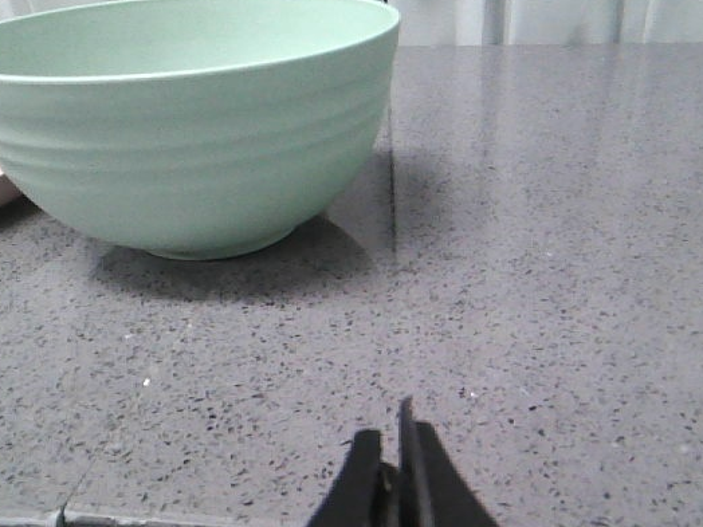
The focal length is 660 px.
In this picture, the bowl @ (x=180, y=117) is left of the gripper or right?
A. left
B. right

A

How far into the scene is the bowl @ (x=180, y=117), counting from the camera?
A. 428 mm
B. 228 mm

B

Do the fingers need to come up or go down in the wrist cam's view to aim at the bowl @ (x=180, y=117)?
A. up
B. down

A

